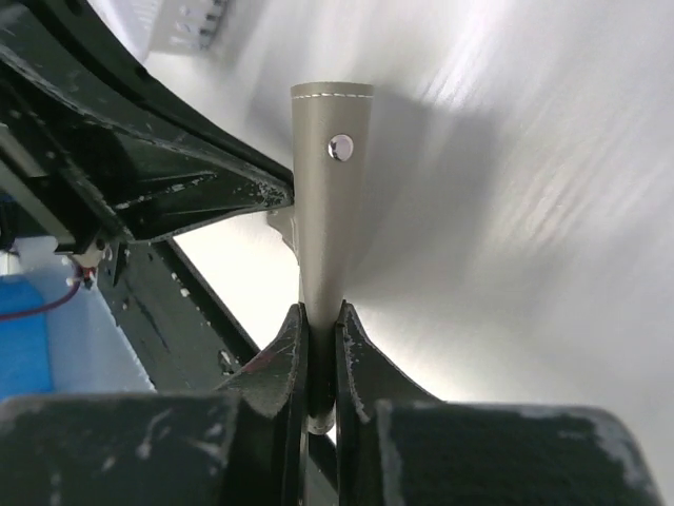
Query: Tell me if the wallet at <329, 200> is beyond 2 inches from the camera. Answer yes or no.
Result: yes
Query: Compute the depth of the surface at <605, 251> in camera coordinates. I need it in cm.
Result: 12.7 centimeters
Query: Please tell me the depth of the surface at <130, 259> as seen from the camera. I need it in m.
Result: 0.371 meters
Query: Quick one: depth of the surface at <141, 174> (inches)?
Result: 7.2 inches
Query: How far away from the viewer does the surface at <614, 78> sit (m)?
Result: 0.120 meters
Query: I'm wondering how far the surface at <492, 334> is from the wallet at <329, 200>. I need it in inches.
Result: 3.4 inches
